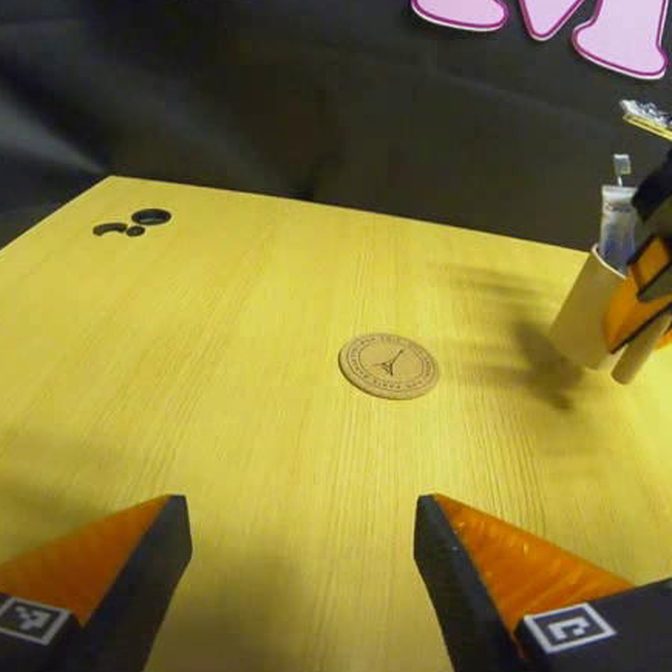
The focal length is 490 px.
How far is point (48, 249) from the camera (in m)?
0.508
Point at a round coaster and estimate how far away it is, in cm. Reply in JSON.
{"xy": [385, 362], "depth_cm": 42.1}
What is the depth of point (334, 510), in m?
0.278
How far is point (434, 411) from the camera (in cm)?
36.9
